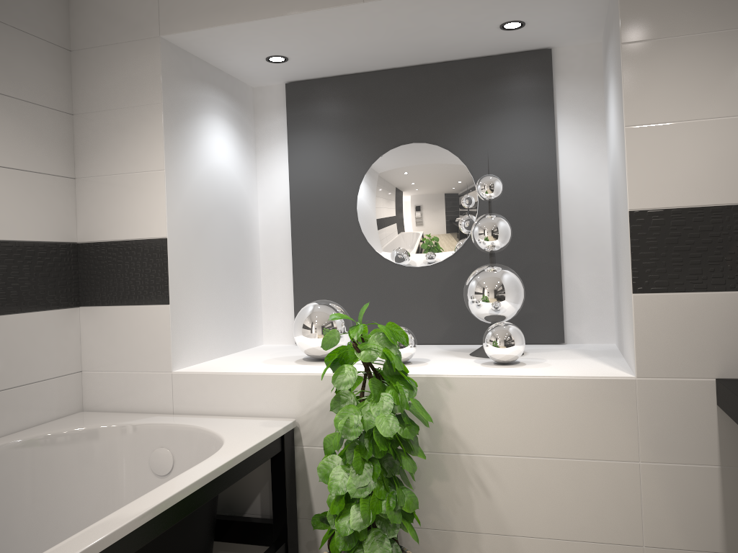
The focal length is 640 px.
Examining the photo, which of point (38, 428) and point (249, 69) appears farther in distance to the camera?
point (249, 69)

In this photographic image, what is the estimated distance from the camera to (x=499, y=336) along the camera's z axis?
2.44 metres

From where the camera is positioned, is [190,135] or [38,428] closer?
[38,428]

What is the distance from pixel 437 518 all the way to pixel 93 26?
246cm

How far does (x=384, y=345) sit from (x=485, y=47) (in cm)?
161

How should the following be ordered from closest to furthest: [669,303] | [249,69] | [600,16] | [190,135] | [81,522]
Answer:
[669,303] → [81,522] → [600,16] → [190,135] → [249,69]

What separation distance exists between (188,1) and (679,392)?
237 cm

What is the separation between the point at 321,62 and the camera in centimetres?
309

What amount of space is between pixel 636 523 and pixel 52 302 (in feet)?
7.73

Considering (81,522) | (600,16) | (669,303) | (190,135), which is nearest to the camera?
(669,303)

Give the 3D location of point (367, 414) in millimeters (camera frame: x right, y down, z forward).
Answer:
(-6, 508, 2042)

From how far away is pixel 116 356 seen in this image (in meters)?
2.72

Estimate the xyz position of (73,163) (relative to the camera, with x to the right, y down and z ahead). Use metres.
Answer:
(-1.29, -0.40, 2.78)

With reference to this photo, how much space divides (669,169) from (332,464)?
1472mm

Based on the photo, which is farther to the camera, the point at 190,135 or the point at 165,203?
the point at 190,135

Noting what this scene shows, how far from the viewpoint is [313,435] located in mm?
2461

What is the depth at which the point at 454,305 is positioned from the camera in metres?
3.13

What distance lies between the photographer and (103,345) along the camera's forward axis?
2739 mm

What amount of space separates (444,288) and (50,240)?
177cm

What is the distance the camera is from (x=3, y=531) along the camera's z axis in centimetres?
221

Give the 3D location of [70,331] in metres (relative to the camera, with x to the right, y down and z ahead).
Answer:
(-1.27, 0.32, 2.72)

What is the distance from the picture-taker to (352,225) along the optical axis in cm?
328

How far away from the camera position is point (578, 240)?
299 cm
